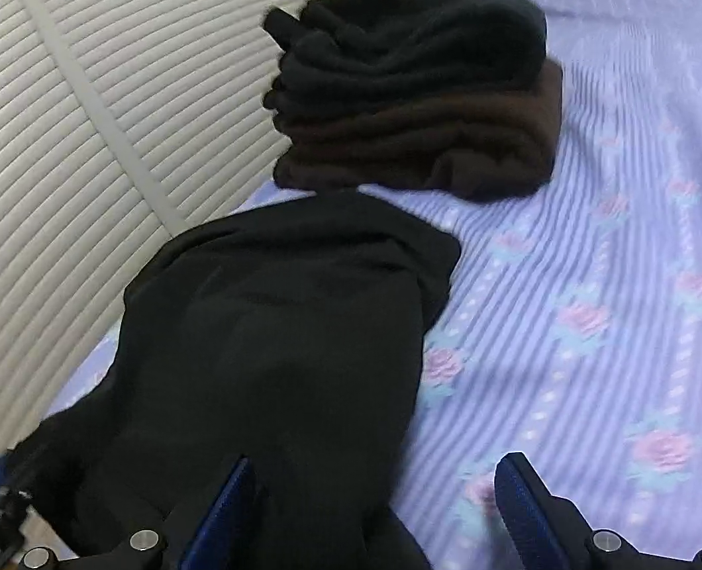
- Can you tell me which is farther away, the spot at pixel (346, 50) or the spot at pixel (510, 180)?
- The spot at pixel (346, 50)
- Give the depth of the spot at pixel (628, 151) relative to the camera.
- 204 mm
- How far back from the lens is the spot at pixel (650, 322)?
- 126 mm
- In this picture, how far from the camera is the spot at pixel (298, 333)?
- 158 mm
